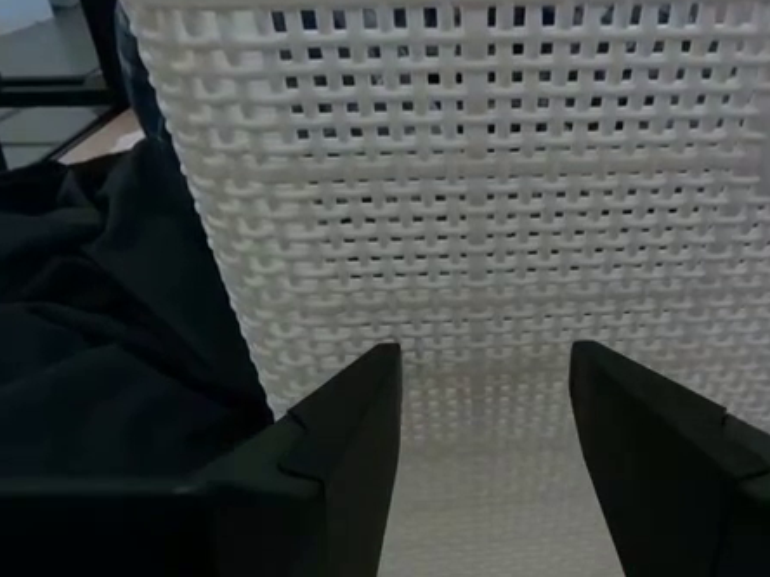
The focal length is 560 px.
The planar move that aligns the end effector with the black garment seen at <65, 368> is 13.3cm left and 4.2cm down.
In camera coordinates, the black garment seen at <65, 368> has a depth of 18.8cm.
